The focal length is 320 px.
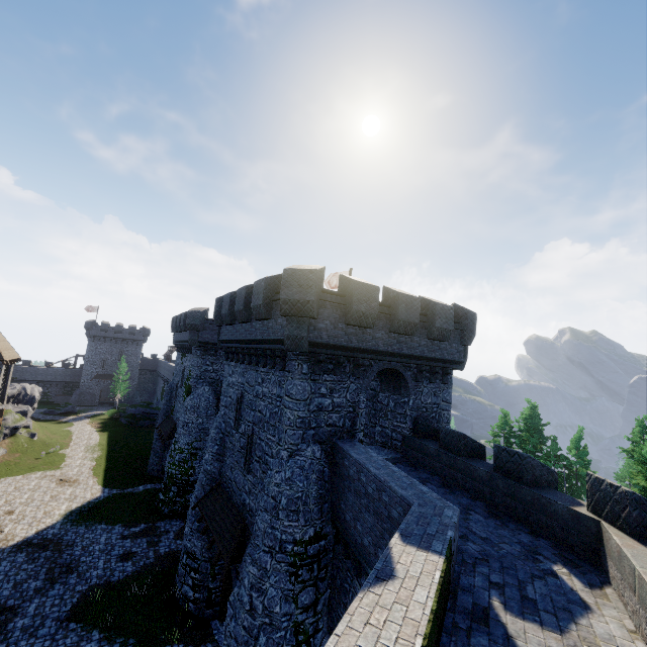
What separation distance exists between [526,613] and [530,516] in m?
4.20

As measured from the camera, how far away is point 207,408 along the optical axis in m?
29.2

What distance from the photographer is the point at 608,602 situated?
21.1 feet

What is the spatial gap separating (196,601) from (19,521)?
1599 cm

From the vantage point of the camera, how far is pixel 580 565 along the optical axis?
7.67 meters

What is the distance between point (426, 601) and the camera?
14.8 ft

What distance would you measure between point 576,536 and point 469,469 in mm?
3657

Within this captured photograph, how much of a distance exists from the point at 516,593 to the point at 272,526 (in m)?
8.06

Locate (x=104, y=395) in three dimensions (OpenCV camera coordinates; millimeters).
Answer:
(-50192, 16576, 74188)

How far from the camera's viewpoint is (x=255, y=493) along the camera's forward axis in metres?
14.1

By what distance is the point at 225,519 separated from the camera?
15.1m

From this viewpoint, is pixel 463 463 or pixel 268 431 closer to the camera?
pixel 463 463

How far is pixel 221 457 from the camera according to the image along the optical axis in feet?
60.5

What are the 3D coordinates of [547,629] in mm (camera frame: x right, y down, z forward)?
(3861, 5273, 5578)

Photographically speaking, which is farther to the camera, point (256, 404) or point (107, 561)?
point (107, 561)

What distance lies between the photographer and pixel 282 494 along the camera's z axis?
464 inches

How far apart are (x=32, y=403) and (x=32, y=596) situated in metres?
35.5

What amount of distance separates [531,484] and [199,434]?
25742 millimetres

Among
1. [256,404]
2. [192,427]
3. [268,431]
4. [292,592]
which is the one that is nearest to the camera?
[292,592]

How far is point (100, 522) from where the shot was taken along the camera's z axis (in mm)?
24297

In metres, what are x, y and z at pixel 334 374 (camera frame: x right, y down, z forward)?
(0.44, 2.12, 13.46)

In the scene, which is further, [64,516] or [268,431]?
[64,516]

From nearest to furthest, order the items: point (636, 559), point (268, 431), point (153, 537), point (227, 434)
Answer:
point (636, 559) → point (268, 431) → point (227, 434) → point (153, 537)
